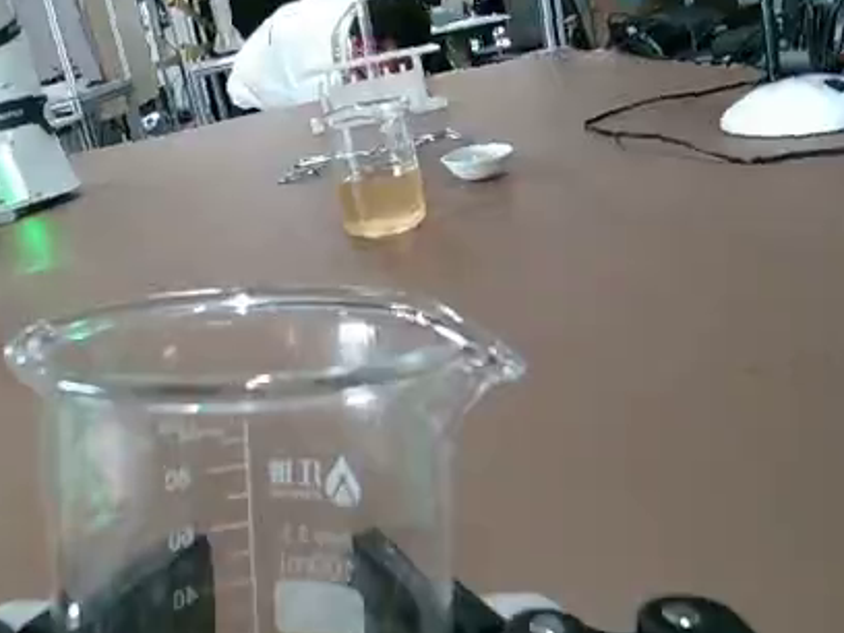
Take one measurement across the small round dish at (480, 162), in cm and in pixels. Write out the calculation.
Real size ~ 5.9 cm
Edges: (447, 168), (510, 157)
Size in the image = sqrt((510 - 447)**2 + (168 - 157)**2) = 64 px
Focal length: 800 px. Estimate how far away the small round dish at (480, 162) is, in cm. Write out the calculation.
Depth = focal length * real size / size in the image = 800 * 5.9 / 64 = 73.8 cm
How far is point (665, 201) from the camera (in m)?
0.59
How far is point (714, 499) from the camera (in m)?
0.27
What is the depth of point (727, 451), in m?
0.29
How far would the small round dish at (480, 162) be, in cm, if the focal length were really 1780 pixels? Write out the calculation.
Depth = focal length * real size / size in the image = 1780 * 5.9 / 64 = 164.1 cm
